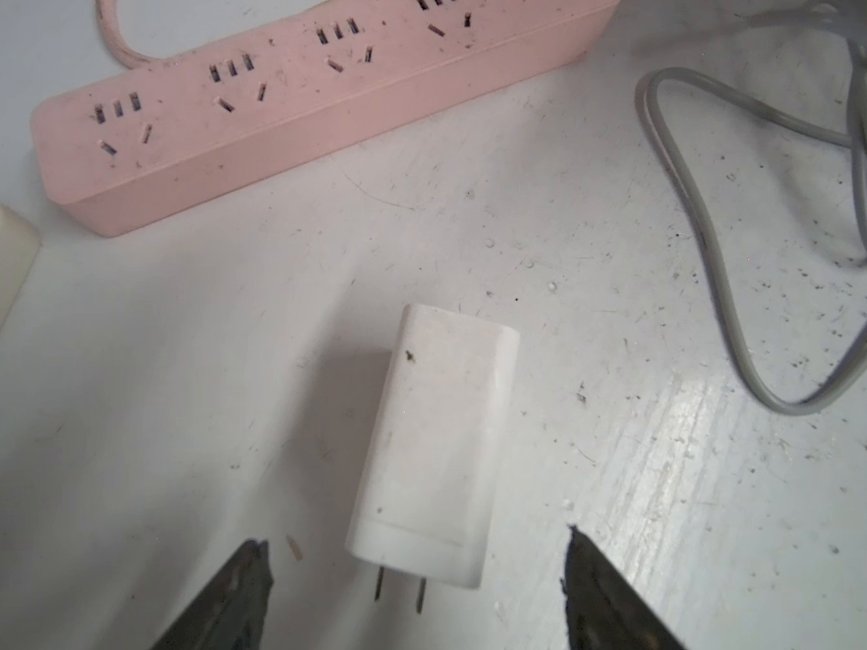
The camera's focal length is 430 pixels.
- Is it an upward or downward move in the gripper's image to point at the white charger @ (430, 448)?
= up
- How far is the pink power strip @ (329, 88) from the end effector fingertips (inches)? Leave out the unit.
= 5.7
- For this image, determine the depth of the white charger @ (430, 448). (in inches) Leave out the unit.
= 3.9
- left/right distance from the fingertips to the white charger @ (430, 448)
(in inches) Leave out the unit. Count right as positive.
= 0.2
